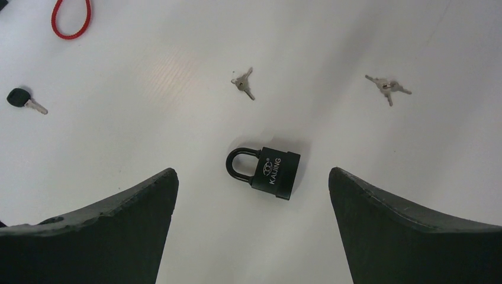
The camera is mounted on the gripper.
After rotating the picture half a turn, is the black padlock at <272, 180> on the left or right of the key at <19, 100>?
(a) right
(b) left
Answer:
b
If the gripper ignored the item closer to the image's top edge, which of the black padlock at <272, 180> or the key at <19, 100> would it pick?
(a) the key
(b) the black padlock
Answer:
b
The key at <19, 100> would end up on which side, left or right, if the picture were turned through 180°?
(a) left
(b) right
Answer:
b
Taking the top-left corner as the origin, which would have the minimum y pixel coordinate, the key at <19, 100> or the black padlock at <272, 180>?
(a) the key
(b) the black padlock
Answer:
a
